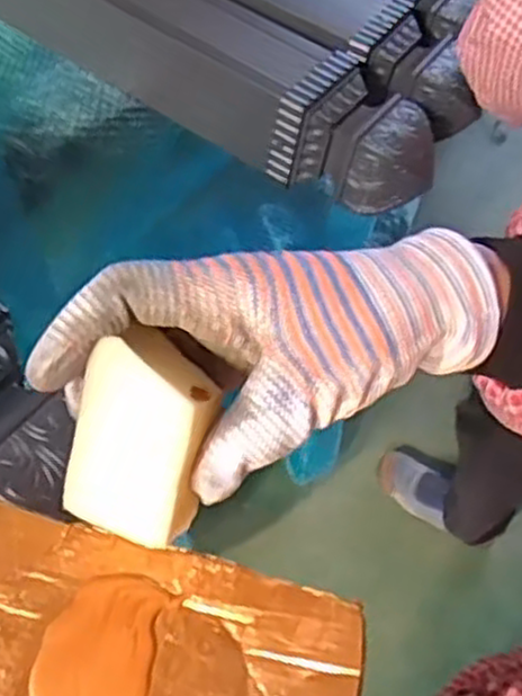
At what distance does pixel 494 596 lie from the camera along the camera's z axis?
1372mm

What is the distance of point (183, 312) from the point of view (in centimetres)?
27.6

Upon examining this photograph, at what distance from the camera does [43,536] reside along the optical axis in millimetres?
316

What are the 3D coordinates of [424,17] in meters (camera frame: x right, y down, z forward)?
(0.179, -0.367, 0.937)

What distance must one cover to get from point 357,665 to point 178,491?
89mm

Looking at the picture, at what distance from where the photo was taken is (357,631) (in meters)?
0.302

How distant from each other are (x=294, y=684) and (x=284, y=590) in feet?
0.106

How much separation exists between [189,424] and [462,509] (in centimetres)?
109.1

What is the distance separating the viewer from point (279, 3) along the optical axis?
2.947 feet

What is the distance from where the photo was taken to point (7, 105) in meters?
0.914

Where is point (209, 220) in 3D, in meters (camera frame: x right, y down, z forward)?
(-0.087, -0.209, 1.365)

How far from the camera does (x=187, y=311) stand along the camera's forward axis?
0.276m

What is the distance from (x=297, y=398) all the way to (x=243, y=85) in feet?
2.018

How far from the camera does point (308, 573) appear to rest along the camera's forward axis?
4.478ft

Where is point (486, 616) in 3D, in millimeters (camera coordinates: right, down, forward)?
(355, 427, 1363)

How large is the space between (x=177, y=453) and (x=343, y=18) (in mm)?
742

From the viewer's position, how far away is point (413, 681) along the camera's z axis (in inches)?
51.51
